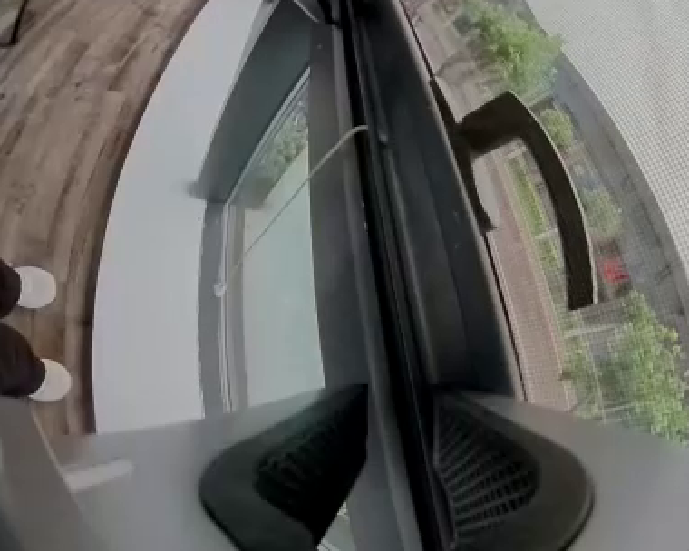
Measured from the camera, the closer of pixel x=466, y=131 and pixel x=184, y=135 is pixel x=466, y=131.
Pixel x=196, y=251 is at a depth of 90.7 centimetres.
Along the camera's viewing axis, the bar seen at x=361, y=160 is 14.0 centimetres out.
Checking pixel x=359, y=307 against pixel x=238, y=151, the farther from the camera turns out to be pixel x=238, y=151.
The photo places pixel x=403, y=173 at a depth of 12.7 centimetres.
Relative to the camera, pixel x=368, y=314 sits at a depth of 12.3 centimetres.
